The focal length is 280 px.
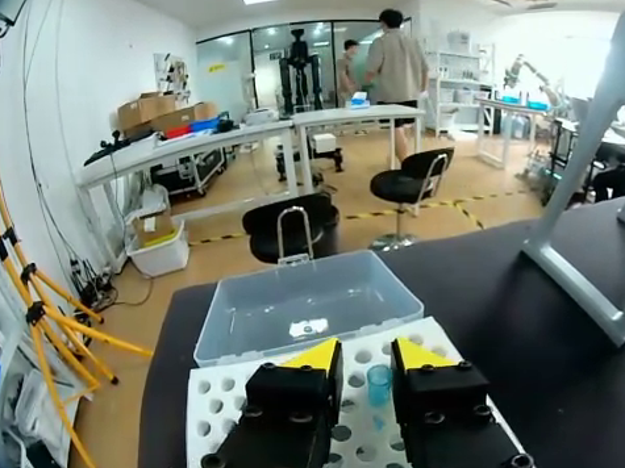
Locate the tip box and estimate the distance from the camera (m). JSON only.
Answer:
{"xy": [226, 413], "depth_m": 0.098}

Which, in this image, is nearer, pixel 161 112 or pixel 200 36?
pixel 161 112

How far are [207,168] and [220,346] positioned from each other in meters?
3.085

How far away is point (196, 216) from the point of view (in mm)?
1995

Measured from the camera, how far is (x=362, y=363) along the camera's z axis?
11.8 centimetres

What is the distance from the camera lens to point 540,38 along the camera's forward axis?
3032mm

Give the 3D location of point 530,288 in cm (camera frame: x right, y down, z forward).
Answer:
(20.4, 5.3, 20.3)

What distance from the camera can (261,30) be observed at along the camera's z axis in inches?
171.05

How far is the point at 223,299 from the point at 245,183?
9.440 feet

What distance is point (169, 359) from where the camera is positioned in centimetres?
20.2

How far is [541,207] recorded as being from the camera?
5.714ft

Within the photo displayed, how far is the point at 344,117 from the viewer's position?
1.471 metres

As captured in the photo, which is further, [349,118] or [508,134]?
[508,134]

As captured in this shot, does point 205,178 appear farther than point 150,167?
Yes

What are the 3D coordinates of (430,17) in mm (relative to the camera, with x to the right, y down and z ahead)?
(1713, -3579, 3237)

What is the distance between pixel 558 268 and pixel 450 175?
8.496 ft

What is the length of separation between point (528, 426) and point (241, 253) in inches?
69.32

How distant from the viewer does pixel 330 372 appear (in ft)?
0.279
